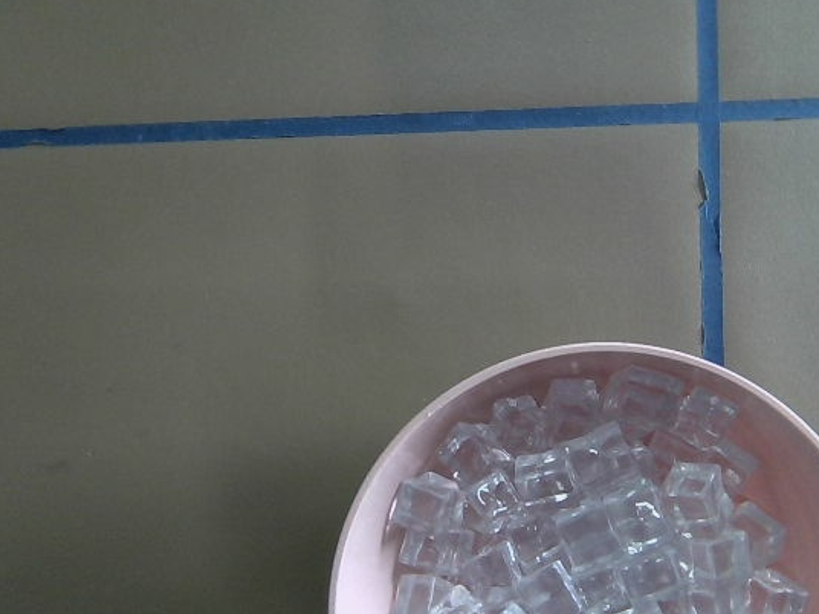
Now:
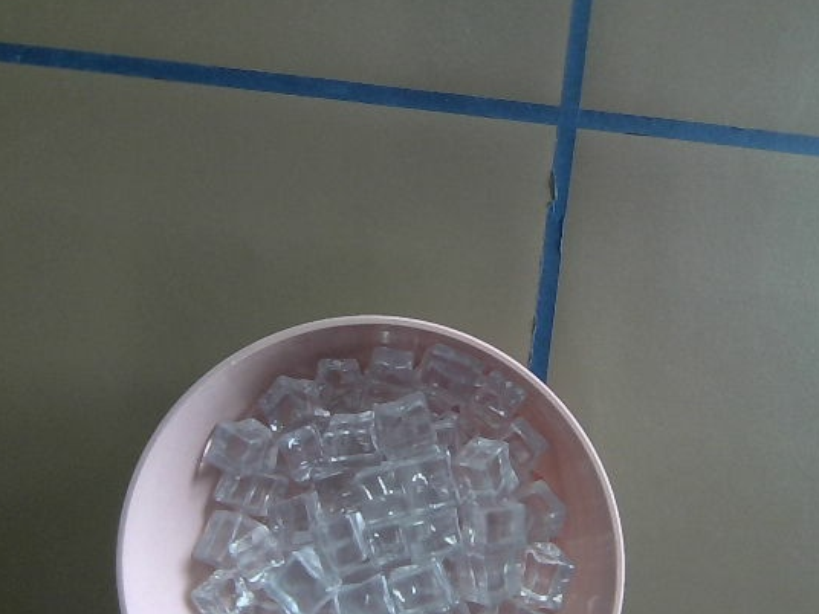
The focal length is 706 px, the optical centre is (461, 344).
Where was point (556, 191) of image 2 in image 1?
[707, 191]
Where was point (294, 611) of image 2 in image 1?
out of view
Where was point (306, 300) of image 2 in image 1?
[457, 341]
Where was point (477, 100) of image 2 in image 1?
[609, 109]
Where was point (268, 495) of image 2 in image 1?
[455, 552]
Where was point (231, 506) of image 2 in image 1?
[420, 568]
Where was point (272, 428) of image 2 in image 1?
[456, 480]
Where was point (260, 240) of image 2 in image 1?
[402, 286]
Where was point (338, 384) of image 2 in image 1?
[518, 424]
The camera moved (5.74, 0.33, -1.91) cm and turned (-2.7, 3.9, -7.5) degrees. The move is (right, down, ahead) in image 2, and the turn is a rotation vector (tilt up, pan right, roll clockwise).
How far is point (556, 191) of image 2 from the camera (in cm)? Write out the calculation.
In image 1: (707, 191)
Lens distortion: small
Without the rotation = (707, 191) rotated by (2.7, -3.9, 7.5) degrees = (676, 190)
Parallax in x = 676 − 556 = 120 px
Pixels from centre = 676 − 461 = 215 px
Depth = (focal length × move right − pixels from centre × move ahead) ÷ parallax = (706 × 5.74 − 215 × (-1.91)) ÷ 120 = (4052.44 − (-410.65)) ÷ 120 = 4463.09 ÷ 120 = 37.2 cm
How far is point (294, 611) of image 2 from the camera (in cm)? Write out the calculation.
In image 1: out of view, so can't triangulate
Depth ≈ 31.6 cm
